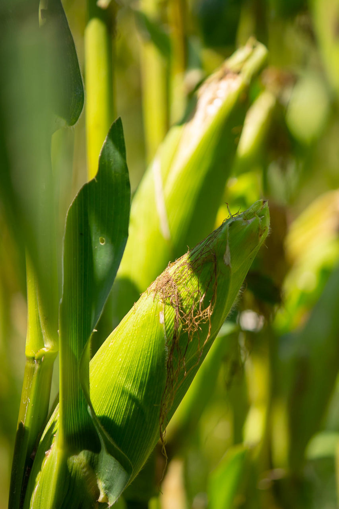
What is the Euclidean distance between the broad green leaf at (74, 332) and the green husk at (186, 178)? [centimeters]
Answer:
17.1
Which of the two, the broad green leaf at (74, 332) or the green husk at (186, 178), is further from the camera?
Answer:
green husk
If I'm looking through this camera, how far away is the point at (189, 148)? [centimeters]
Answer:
50.3
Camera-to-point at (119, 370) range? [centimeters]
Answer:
39.4
